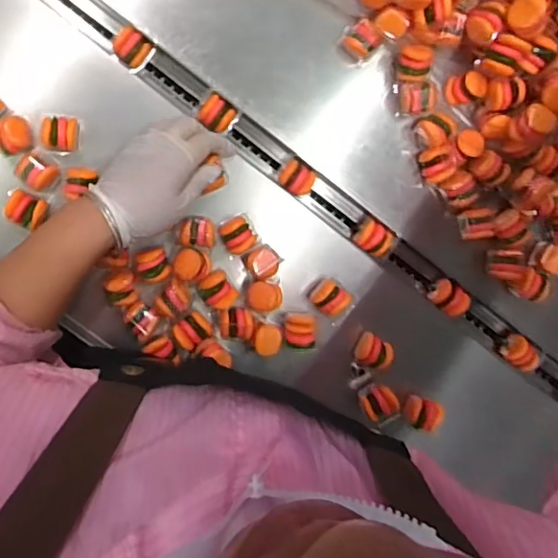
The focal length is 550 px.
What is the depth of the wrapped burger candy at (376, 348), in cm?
55.5
